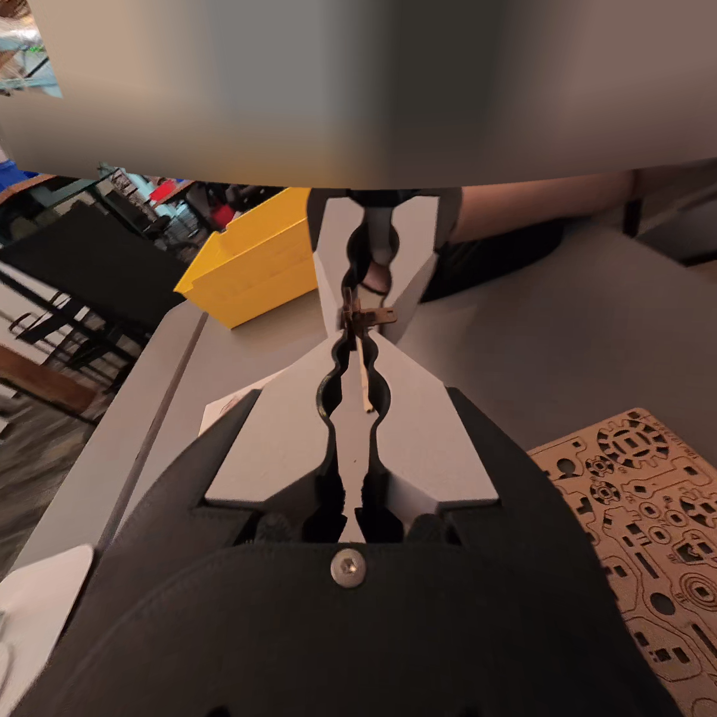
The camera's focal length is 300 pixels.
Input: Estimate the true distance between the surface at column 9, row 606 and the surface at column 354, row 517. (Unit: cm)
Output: 40.1cm
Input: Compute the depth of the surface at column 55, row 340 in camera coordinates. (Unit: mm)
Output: 3340mm
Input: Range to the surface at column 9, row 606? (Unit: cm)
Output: 31.5cm
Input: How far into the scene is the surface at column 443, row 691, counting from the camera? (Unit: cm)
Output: 3.8cm
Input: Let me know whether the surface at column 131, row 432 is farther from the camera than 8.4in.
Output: yes
